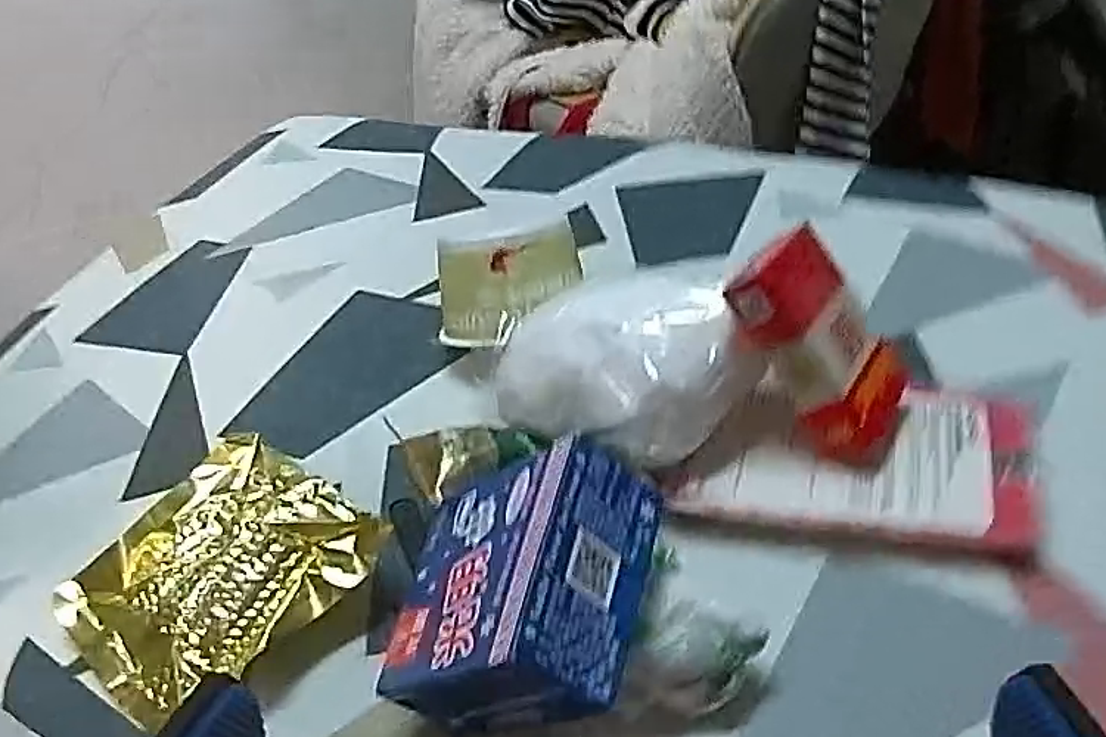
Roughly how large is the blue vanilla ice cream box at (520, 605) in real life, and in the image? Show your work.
Physical span ≈ 9.9 cm
Endpoints: (484, 730), (569, 439)
Apparent span = √((569 − 484)² + (730 − 439)²) = 303 px
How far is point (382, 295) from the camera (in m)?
0.551
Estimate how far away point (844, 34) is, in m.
0.797
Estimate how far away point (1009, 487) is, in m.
0.364
